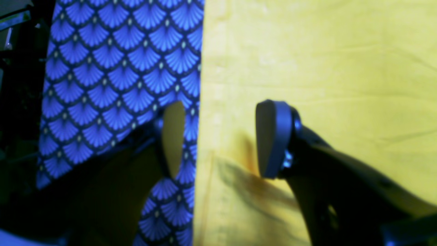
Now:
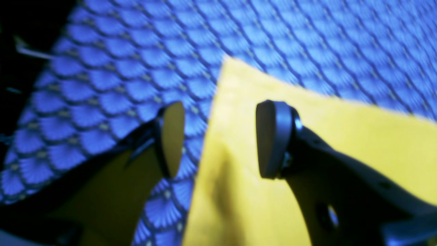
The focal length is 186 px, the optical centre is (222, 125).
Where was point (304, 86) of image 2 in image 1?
out of view
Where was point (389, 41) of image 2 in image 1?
out of view
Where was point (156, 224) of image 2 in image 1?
[179, 73]
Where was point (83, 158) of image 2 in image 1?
[105, 32]
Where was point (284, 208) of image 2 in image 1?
[304, 31]
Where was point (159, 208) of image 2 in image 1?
[179, 59]
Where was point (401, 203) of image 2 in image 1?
on the gripper
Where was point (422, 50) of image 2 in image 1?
out of view
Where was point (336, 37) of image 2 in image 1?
out of view
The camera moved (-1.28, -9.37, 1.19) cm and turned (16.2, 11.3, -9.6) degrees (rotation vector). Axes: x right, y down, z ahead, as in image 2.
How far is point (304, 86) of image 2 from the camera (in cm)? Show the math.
In image 1: out of view, so can't triangulate
Estimated depth ≈ 20.2 cm
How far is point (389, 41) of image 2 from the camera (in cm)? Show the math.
In image 1: out of view, so can't triangulate
Estimated depth ≈ 22.9 cm
